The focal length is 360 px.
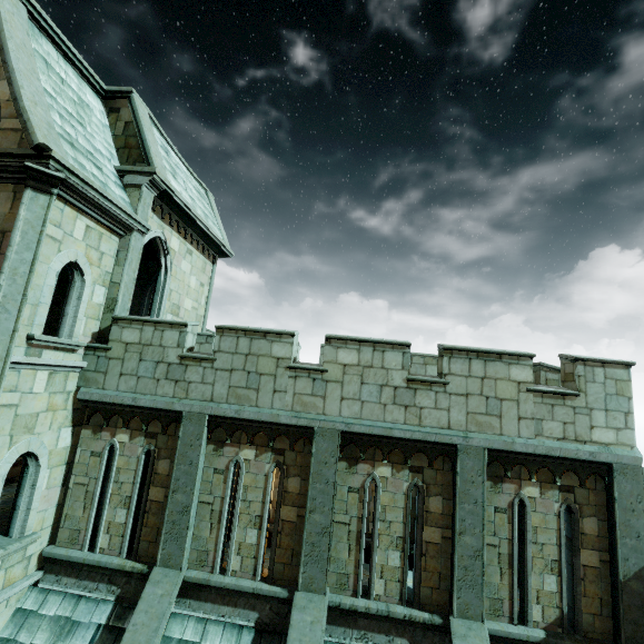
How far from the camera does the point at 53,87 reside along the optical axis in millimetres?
8711

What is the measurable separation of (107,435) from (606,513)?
1155cm

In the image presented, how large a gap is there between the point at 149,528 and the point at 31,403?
12.8 ft

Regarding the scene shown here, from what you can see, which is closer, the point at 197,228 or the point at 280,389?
the point at 280,389

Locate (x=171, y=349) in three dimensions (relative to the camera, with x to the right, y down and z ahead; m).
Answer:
(-3.78, 0.69, 8.99)

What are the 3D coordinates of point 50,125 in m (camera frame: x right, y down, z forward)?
(-5.86, -4.26, 7.54)

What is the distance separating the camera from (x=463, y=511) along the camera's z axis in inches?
305

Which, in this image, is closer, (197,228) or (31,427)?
(31,427)

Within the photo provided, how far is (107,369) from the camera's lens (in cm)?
905

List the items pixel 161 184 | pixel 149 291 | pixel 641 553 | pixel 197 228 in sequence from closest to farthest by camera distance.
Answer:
pixel 641 553 → pixel 161 184 → pixel 197 228 → pixel 149 291

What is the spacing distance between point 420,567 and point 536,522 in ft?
8.77

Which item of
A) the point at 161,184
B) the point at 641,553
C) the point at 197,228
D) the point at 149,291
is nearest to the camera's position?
the point at 641,553

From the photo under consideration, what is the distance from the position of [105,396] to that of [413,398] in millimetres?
7512

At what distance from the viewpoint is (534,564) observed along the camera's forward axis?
25.2 feet

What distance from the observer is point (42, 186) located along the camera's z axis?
7.36 m

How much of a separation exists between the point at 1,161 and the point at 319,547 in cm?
1053

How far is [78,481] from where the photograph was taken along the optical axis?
8.84 m

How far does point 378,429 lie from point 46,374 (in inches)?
302

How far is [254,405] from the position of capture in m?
8.56

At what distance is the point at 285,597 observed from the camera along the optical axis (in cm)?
782

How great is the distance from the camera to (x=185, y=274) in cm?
1399

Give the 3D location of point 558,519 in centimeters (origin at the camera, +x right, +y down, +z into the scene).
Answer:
(508, 423, 778)

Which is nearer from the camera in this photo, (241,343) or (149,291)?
(241,343)
